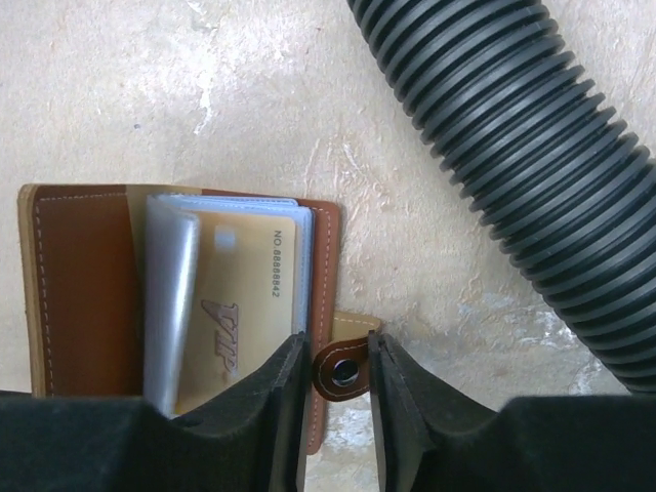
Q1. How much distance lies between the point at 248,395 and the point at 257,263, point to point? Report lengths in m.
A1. Looks like 0.072 m.

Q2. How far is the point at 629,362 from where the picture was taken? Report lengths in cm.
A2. 11.3 cm.

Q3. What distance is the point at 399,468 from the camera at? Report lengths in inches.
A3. Roughly 3.1 in.

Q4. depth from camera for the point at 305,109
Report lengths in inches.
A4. That's 6.6 in.

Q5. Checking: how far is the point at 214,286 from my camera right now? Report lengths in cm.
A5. Approximately 16.0 cm.

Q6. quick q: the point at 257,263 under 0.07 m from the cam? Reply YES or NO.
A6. NO

